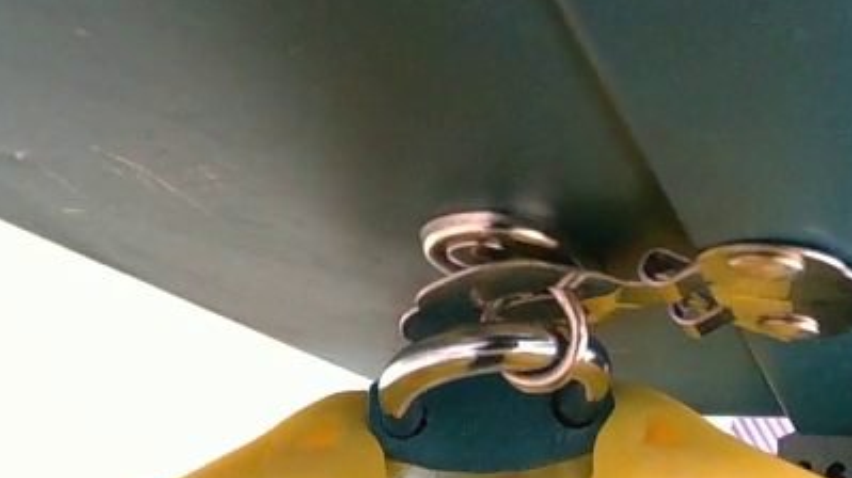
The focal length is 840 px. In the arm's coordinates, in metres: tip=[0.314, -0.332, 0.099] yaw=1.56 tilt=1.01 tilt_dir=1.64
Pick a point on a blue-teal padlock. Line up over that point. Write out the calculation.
Blue-teal padlock: at (481, 415)
Going straight down, the gripper lands at: (63, 254)
Error right in the picture: about -0.008 m (measured parallel to the ground, though from here the point appears right of the landing spot)
Error up in the picture: about 0.012 m (measured parallel to the ground, though from here the point appears below the landing spot)
Picture right, in the arm's axes = (cos(yaw), sin(yaw)) = (cos(1.56), sin(1.56)) = (0.011, 1.000)
Picture up, in the arm's axes = (-sin(yaw), cos(yaw)) = (-1.000, 0.011)
Move = error right * picture right + error up * picture up = -0.008 * (0.011, 1.000) + 0.012 * (-1.000, 0.011) = (-0.012, -0.008) m
Goal = tip + move = (0.314, -0.332) + (-0.012, -0.008) = (0.302, -0.340) m
Distance to move = sqrt((-0.012)^2 + (-0.008)^2) = 0.014 m
Lined up to begin with (within 0.02 m)? 0.014 < 0.02, so yes
